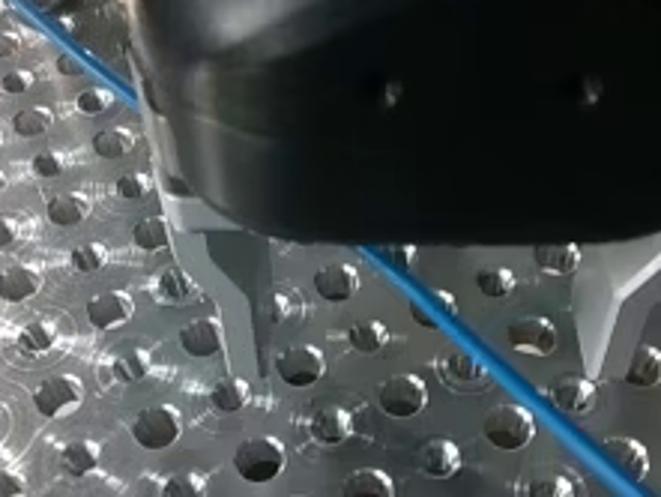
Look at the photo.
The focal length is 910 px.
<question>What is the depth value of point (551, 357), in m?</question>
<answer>0.169 m</answer>
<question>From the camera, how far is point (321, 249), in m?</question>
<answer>0.187 m</answer>
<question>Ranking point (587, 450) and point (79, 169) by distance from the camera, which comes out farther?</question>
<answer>point (79, 169)</answer>
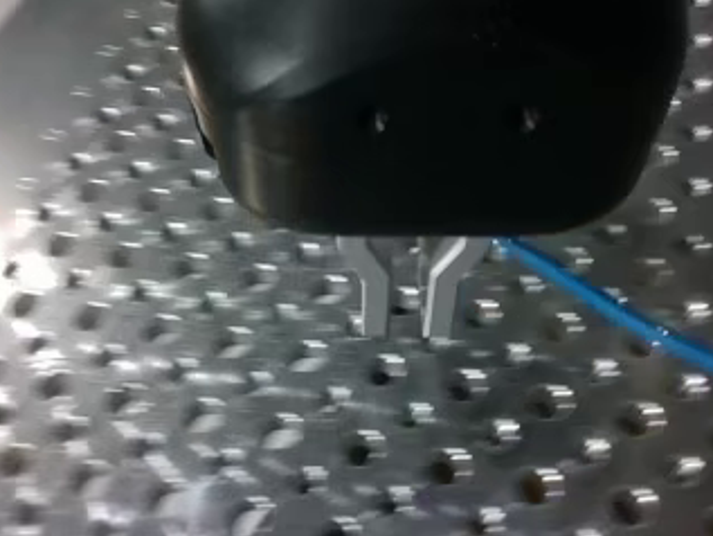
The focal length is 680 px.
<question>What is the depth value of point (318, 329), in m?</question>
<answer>0.176 m</answer>
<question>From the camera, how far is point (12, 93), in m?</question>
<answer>0.236 m</answer>
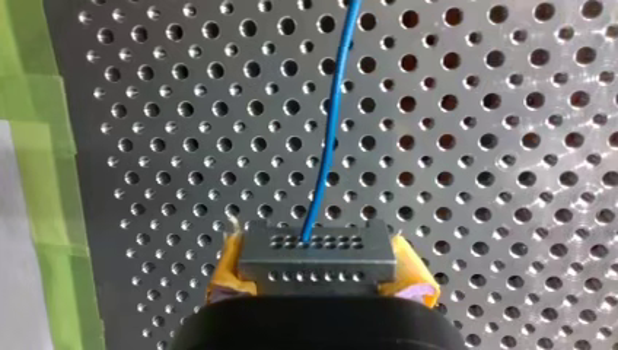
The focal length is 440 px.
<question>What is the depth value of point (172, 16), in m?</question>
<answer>0.228 m</answer>
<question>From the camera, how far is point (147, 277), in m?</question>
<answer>0.285 m</answer>
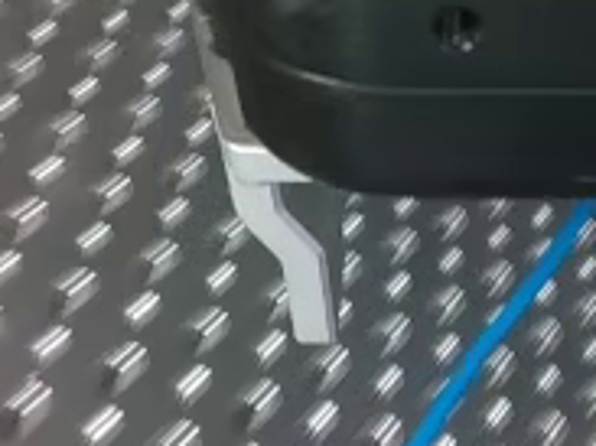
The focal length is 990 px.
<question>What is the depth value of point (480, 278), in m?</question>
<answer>0.254 m</answer>
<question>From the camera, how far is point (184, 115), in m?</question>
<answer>0.256 m</answer>
